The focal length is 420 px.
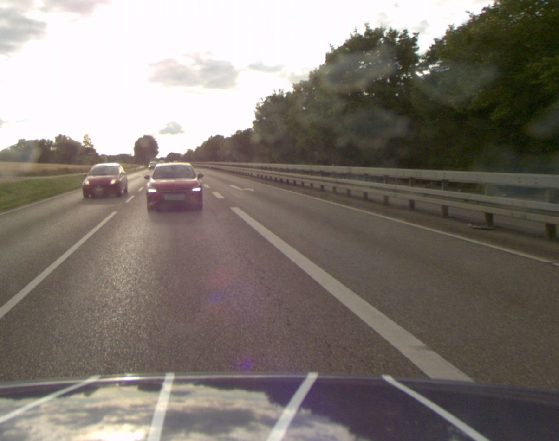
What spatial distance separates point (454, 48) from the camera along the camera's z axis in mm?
22755

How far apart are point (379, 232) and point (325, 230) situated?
1.09m

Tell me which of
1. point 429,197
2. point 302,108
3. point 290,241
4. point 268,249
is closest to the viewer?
point 268,249

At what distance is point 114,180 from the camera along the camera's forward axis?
17078 mm

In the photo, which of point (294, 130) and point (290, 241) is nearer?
point (290, 241)

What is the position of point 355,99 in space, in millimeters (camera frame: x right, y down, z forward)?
(6422, -10948, 39974)

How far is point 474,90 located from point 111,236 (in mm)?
20134

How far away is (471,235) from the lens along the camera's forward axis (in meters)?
9.14

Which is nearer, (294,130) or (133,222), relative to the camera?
(133,222)

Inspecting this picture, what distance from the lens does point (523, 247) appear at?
8180 mm

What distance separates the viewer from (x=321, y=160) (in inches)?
2184

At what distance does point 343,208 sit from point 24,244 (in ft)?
30.4

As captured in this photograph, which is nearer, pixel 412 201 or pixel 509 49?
pixel 412 201

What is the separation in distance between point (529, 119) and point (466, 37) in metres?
5.52

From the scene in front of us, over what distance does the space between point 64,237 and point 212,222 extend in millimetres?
3681

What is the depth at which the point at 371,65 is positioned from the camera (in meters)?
37.0

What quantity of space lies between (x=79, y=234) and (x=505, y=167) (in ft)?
82.1

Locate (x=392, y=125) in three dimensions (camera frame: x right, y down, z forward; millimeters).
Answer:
(8581, -7772, 36823)

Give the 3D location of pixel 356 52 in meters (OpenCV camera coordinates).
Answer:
(6.87, -15.77, 40.91)

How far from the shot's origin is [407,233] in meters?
9.94

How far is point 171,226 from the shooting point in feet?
33.6

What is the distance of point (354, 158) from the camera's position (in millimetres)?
48963

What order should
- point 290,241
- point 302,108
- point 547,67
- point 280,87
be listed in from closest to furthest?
point 290,241
point 547,67
point 302,108
point 280,87
